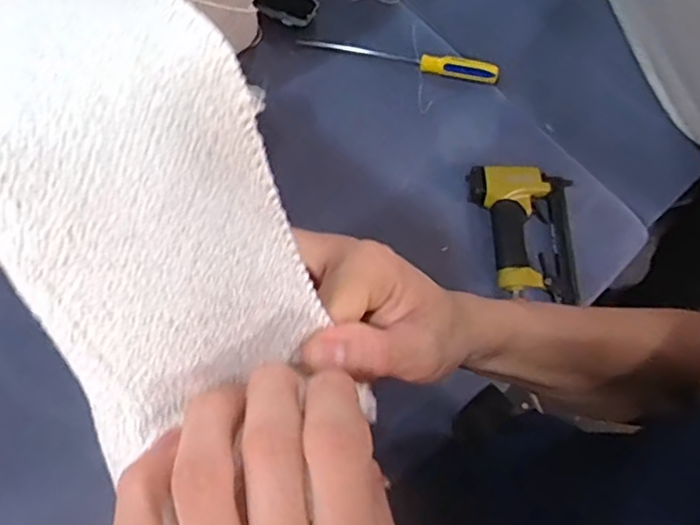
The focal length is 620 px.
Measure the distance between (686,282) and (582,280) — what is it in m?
0.590

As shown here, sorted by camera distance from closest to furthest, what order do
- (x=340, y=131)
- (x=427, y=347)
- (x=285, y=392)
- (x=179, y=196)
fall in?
(x=179, y=196) → (x=285, y=392) → (x=427, y=347) → (x=340, y=131)

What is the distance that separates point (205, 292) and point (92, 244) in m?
0.042

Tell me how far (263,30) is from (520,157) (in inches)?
16.77

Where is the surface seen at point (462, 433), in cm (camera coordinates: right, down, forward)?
(10.4, 15.8, 57.0)

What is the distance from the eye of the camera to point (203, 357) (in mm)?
224

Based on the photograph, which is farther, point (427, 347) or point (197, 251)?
point (427, 347)

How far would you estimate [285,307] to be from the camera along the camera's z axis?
24.2cm

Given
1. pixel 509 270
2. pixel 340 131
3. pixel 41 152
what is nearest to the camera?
pixel 41 152

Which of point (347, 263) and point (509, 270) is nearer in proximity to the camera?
point (347, 263)

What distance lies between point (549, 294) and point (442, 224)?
0.172 m

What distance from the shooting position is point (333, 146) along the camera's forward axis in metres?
0.899

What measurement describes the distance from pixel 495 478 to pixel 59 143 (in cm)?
47.4

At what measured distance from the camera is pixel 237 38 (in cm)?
90.3

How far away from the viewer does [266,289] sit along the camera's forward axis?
0.232 metres

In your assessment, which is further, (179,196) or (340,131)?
(340,131)

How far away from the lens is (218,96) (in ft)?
0.640

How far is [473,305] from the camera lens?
0.349m

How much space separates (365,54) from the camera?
3.047 ft

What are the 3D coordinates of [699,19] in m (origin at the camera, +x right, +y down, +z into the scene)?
(0.370, -0.257, 0.663)

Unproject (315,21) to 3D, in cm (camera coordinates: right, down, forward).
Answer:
(-5.3, -36.8, 93.7)

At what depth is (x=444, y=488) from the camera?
0.538 meters

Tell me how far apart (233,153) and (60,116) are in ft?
0.176
